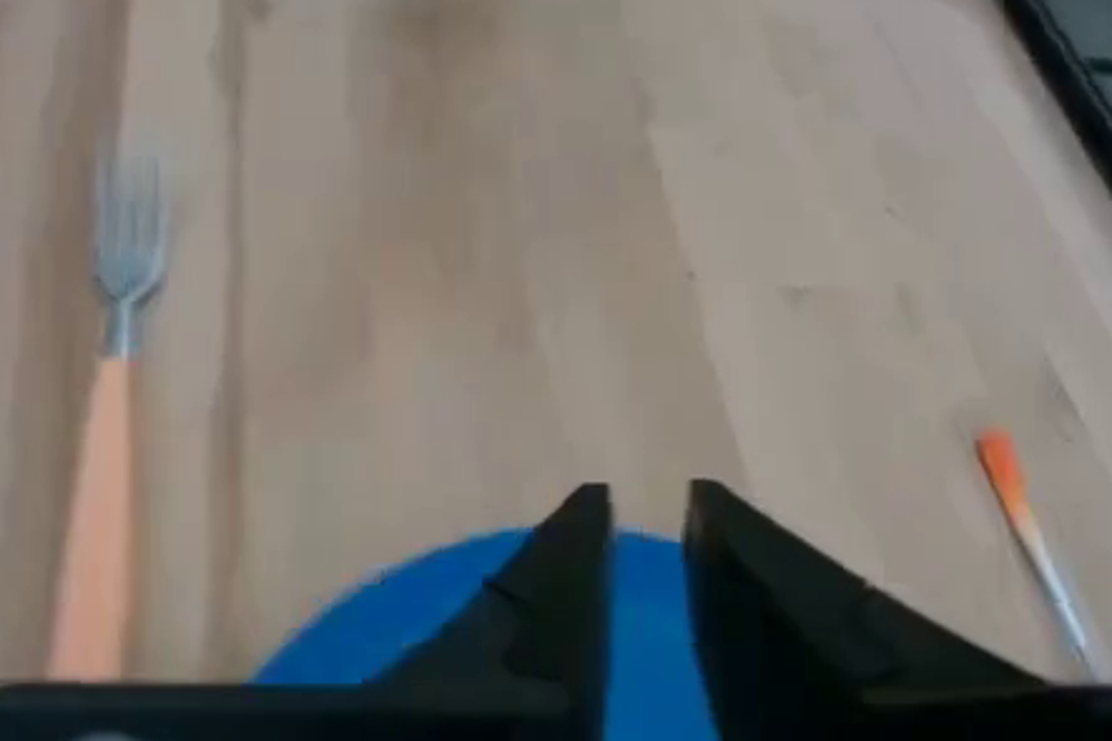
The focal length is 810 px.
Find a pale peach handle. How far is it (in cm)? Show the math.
Position in the image: (96, 561)
Endpoints: (71, 515), (133, 524)
Span in pixels = sqrt((133 - 71)^2 + (524 - 515)^2) = 63 px
Physical span: about 1.9 cm
Depth = focal length * physical span / span in pixels = 810 * 1.9 / 63 = 24.4 cm
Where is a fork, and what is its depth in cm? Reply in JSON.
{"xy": [129, 199], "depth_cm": 30.6}
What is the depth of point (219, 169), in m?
0.324
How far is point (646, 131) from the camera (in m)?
0.401
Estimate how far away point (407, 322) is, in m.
0.314
